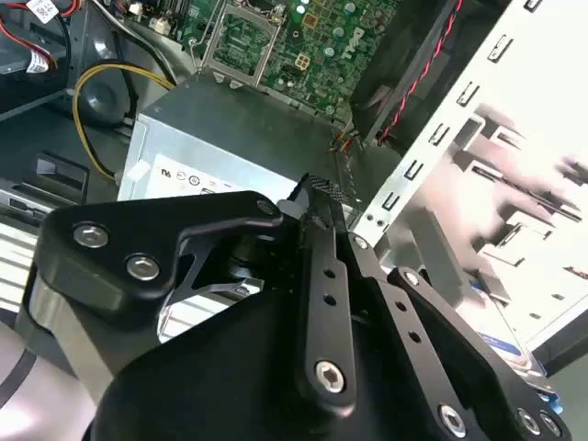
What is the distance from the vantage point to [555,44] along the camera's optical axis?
31.2 cm

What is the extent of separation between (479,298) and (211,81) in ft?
0.909

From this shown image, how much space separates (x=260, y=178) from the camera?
217 mm

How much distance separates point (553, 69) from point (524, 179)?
10.6cm

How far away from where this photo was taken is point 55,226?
0.239 feet

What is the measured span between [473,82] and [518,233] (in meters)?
0.287

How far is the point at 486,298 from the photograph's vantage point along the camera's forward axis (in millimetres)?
405

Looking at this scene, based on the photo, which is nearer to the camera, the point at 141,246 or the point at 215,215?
the point at 141,246

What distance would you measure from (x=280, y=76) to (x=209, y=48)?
0.063 metres

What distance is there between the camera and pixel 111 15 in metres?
0.294

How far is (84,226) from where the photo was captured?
7.7 cm

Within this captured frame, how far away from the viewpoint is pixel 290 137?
273mm

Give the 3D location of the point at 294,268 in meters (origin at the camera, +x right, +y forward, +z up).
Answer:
(0.001, 0.106, -0.015)

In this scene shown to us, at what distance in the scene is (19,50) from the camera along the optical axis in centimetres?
25.4

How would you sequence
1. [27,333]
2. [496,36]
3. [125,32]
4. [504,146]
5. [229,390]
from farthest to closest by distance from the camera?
[504,146] → [125,32] → [496,36] → [27,333] → [229,390]

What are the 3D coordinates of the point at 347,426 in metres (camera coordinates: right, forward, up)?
(0.010, 0.066, -0.038)

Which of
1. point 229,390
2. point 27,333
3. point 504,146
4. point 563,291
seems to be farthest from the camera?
point 563,291

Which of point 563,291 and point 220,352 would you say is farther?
point 563,291

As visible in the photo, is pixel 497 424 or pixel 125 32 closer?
pixel 497 424

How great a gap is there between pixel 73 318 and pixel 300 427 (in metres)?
0.048

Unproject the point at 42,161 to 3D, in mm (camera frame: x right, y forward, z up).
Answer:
(-153, 220, 35)

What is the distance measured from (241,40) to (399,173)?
194mm

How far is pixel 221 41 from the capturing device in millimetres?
304
